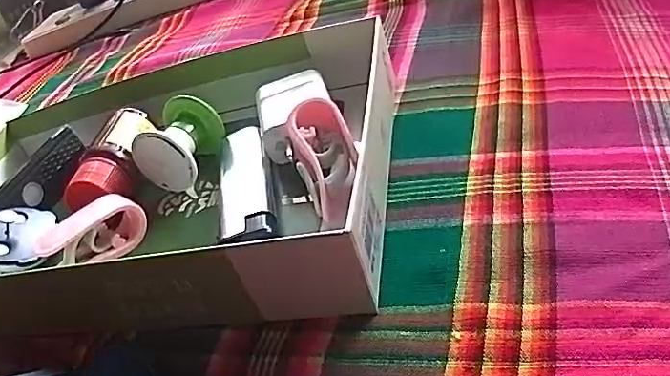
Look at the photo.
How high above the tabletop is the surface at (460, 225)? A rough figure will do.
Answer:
0 cm
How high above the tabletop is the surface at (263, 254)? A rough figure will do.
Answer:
3 cm
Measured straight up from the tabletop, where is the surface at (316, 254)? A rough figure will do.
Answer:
3 cm
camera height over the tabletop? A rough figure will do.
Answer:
14 cm
